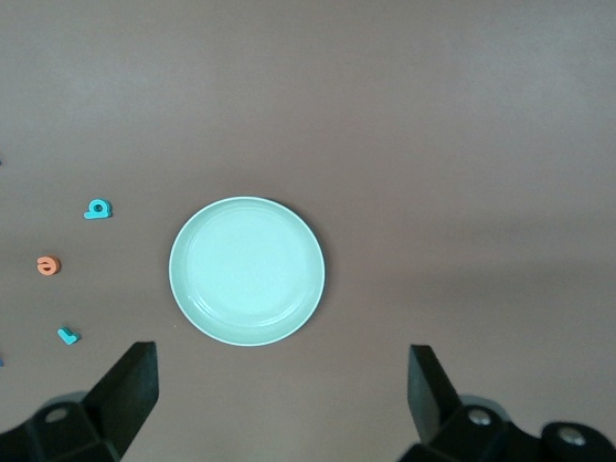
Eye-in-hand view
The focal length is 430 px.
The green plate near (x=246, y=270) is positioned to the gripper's left.
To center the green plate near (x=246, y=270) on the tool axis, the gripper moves 76 mm left and 81 mm down.
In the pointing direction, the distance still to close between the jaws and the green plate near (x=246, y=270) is 397 mm.
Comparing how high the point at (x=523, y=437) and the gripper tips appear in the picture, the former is lower.
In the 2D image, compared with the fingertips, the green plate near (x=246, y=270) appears higher.
